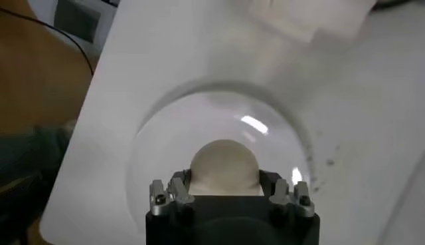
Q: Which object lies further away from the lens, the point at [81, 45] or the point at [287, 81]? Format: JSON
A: {"answer": "point at [81, 45]"}
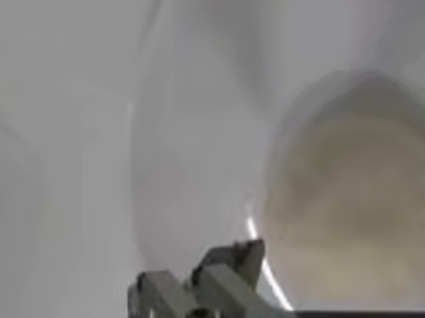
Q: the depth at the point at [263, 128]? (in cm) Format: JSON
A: {"answer_cm": 27.8}
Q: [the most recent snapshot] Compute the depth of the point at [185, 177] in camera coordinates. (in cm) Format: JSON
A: {"answer_cm": 28.0}
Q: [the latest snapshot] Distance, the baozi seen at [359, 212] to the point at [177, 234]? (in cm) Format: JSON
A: {"answer_cm": 7.9}
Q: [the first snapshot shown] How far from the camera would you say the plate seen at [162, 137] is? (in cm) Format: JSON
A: {"answer_cm": 37.0}
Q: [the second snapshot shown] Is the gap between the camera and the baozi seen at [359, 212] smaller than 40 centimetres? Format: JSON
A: {"answer": true}
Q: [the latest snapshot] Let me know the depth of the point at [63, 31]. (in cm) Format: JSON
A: {"answer_cm": 30.0}
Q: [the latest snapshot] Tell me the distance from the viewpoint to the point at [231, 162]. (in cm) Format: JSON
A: {"answer_cm": 28.0}
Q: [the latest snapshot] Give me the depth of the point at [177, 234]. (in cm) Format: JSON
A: {"answer_cm": 28.4}
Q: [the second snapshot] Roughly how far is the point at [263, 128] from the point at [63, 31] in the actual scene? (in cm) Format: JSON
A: {"answer_cm": 10.0}
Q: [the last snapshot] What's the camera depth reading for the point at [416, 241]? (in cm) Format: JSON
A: {"answer_cm": 27.4}
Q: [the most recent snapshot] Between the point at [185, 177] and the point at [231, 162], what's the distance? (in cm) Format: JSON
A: {"answer_cm": 2.0}
